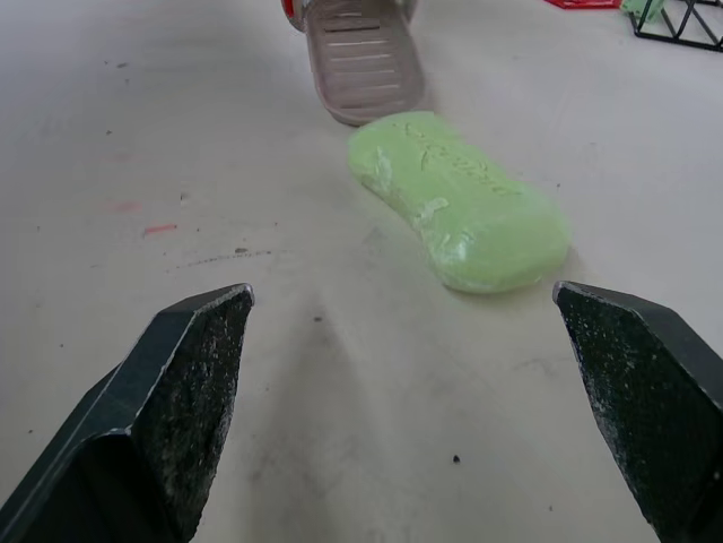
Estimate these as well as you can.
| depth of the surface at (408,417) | 10.8 centimetres |
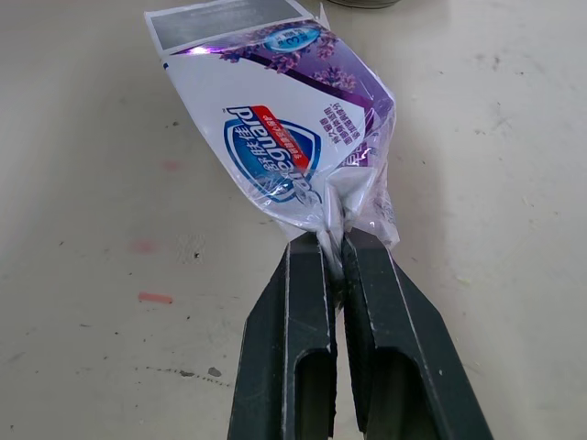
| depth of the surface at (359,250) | 8.1 centimetres |
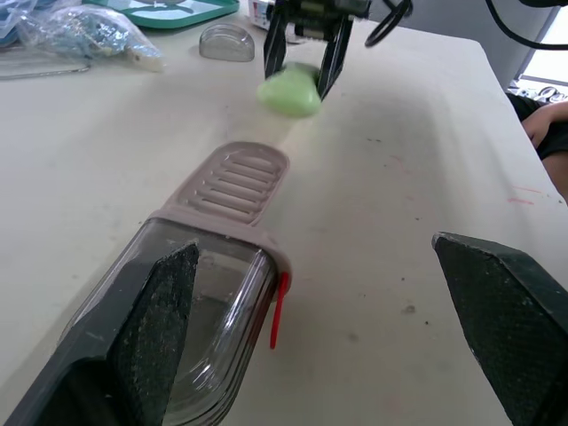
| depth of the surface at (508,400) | 7.0 centimetres |
